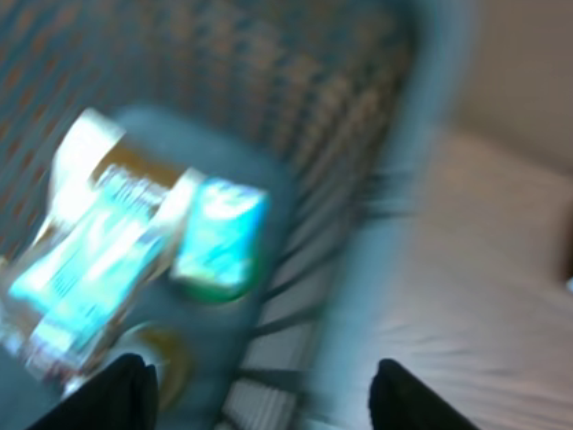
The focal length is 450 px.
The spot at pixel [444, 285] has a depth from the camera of 49.8 cm.
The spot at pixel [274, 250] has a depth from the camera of 44.6 cm.
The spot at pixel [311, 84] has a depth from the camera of 35.6 cm.
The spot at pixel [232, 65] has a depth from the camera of 37.1 cm.
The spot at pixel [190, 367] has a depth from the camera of 40.3 cm.
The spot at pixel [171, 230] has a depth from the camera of 42.8 cm.
